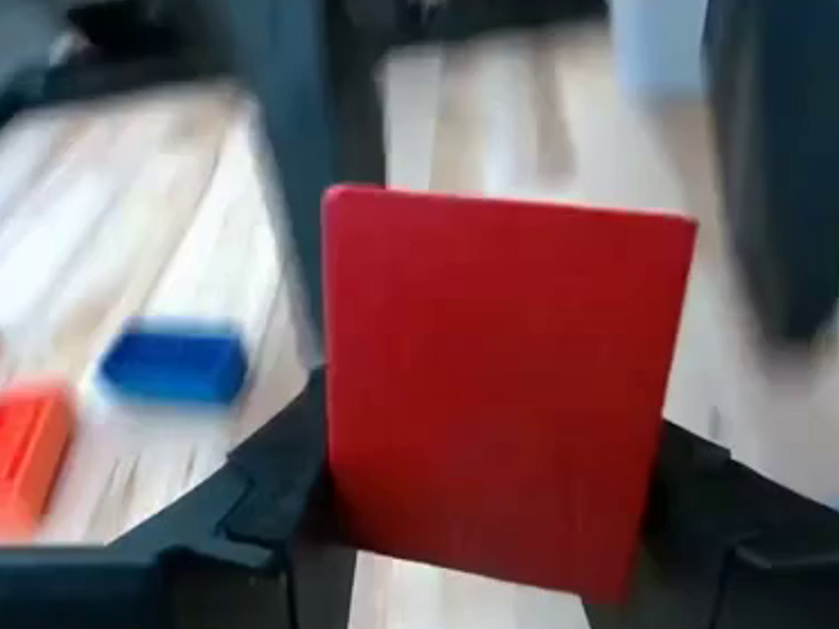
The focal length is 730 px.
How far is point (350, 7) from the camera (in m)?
0.104
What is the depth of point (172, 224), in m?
0.476
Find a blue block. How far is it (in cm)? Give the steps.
Position in the image: (181, 364)
Edges: (105, 357), (247, 368)
Size in the image = √((247 − 105)² + (368 − 357)²) = 142 px
True size ≈ 6.9 cm
Distance = focal length × true size / size in the image = 730 × 6.9 / 142 = 35.5 cm
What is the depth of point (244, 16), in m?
0.101
